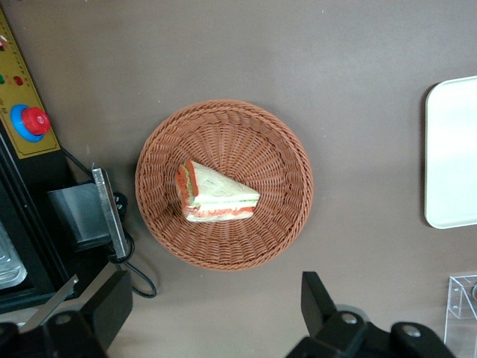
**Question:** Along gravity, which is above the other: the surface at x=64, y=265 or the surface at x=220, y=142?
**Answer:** surface at x=64, y=265

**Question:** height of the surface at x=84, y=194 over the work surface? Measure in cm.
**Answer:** 6.4

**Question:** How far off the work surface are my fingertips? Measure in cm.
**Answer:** 36.8

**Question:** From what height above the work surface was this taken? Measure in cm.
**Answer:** 51.1

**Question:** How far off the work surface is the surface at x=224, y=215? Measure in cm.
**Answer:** 8.7

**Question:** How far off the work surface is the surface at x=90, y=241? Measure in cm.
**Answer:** 6.1

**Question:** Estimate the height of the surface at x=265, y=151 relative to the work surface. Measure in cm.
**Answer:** 1.5

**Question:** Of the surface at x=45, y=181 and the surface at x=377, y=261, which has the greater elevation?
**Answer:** surface at x=45, y=181

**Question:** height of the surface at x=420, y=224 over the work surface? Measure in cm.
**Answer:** 0.0

